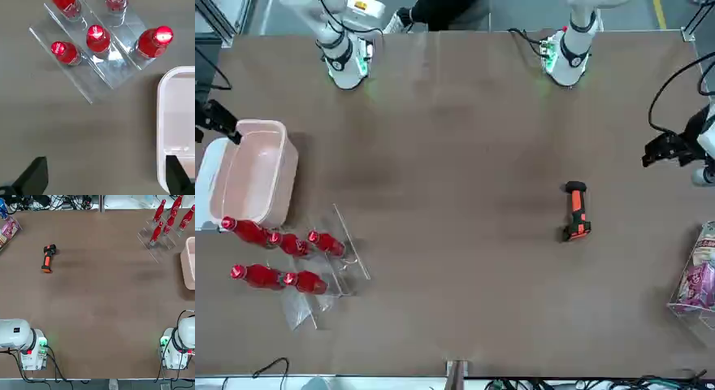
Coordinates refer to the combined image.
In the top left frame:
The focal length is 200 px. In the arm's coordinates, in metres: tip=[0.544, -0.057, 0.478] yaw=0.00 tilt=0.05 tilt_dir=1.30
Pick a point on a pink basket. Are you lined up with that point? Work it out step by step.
Pink basket: pixel (161, 127)
Going straight down, the gripper lands at: (115, 94)
Gap right in the image ≈ 0.114 m
Gap up in the image ≈ -0.068 m
Image right, in the arm's axes = (cos(yaw), sin(yaw)) = (cos(0.00), sin(0.00)) = (1.000, 0.000)
Image up, in the arm's axes = (-sin(yaw), cos(yaw)) = (0.000, 1.000)
Move = gap right × image right + gap up × image up = 0.114 × (1.000, 0.000) + (-0.068) × (0.000, 1.000) = (0.114, -0.068) m
New position = tip + move = (0.544, -0.057) + (0.114, -0.068) = (0.658, -0.125) m
Length of the move = √(0.114² + (-0.068)²) = 0.133 m
Lined up (within 0.02 m)? 0.133 ≥ 0.02, so no
